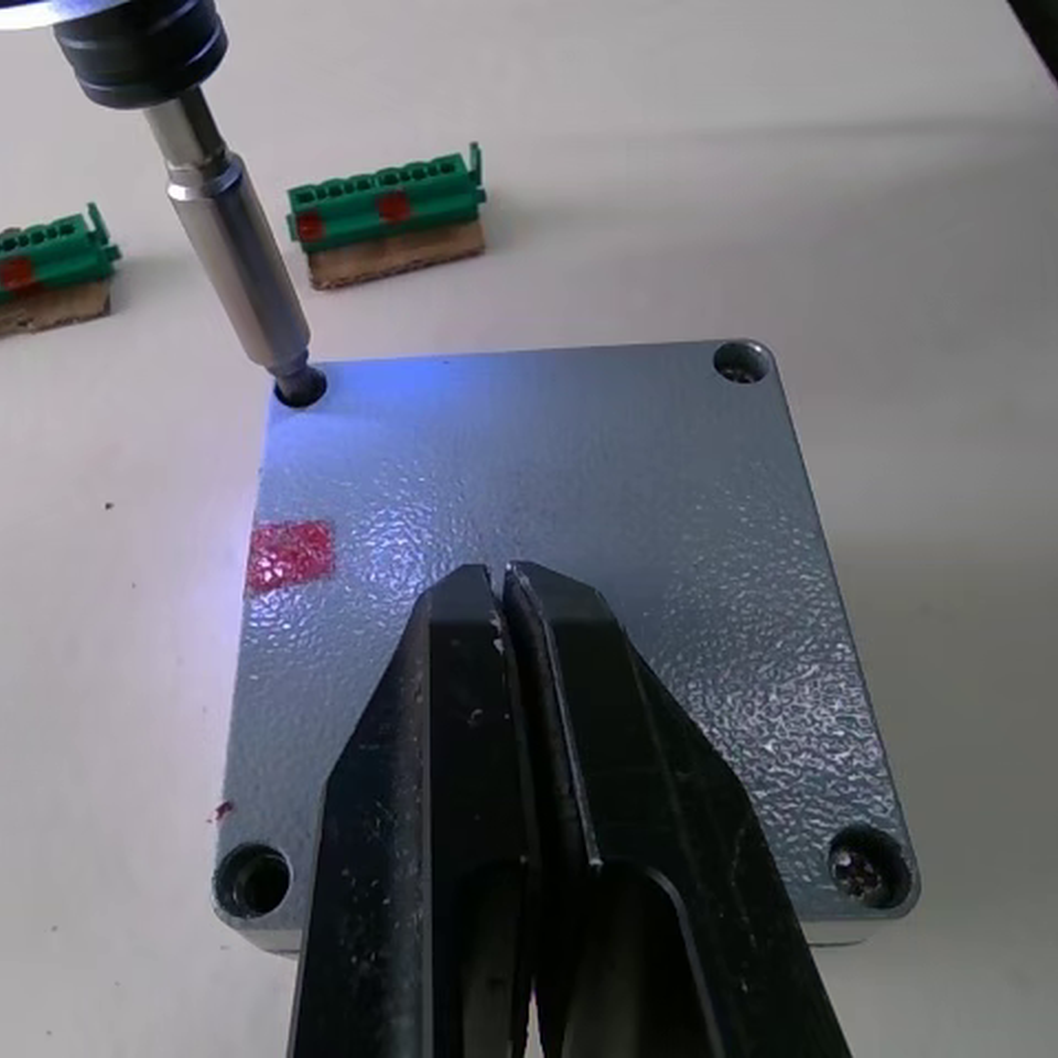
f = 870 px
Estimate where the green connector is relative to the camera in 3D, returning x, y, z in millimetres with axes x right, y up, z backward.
(5, 80, -209)
